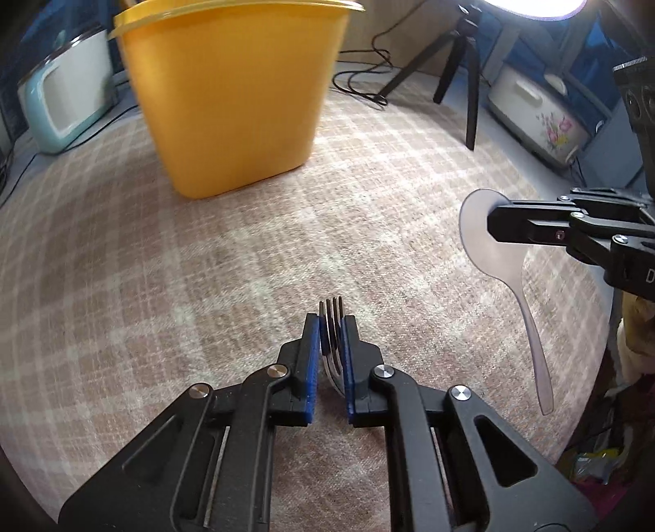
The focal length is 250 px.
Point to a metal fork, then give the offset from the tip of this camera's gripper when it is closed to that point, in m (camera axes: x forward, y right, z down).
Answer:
[330, 310], offset (-0.004, 0.002, -0.008)

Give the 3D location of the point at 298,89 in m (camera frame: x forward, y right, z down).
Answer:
(0.125, -0.018, -0.101)

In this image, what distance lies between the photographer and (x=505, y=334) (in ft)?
0.499

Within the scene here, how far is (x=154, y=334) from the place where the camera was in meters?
0.114

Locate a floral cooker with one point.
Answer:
(540, 119)

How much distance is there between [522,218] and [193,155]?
181 mm

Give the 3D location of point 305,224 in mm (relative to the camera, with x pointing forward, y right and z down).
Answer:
(169, -15, -23)

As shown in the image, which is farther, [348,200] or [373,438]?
[348,200]

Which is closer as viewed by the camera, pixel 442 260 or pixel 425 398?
pixel 425 398

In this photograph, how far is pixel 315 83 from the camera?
0.420 feet

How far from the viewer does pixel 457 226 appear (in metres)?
0.196

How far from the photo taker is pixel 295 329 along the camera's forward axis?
13.3cm

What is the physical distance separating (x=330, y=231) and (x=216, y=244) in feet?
0.250

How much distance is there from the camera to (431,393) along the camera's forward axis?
0.224ft

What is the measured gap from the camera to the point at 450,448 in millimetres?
48

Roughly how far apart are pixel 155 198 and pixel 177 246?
5.5cm

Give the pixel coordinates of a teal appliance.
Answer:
(61,107)

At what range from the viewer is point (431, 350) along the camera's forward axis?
0.456 ft

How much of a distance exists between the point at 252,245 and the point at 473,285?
0.162 m

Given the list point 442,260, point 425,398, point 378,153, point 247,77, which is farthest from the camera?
point 378,153
